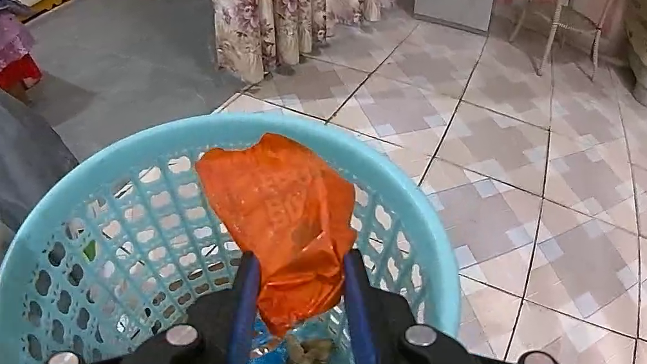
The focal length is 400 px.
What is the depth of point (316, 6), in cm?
122.6
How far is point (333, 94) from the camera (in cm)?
119.4
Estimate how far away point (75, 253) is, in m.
0.237
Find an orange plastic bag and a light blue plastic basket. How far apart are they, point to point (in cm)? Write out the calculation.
Orange plastic bag: at (284, 207), depth: about 14.3 cm
Light blue plastic basket: at (112, 256), depth: about 26.9 cm
Offset across the image: about 14.6 cm
Depth offset = 26.9 - 14.3 = 12.6 cm
Distance = sqrt(offset across the image^2 + depth offset^2) = sqrt(14.6^2 + 12.6^2) = 19.3 cm
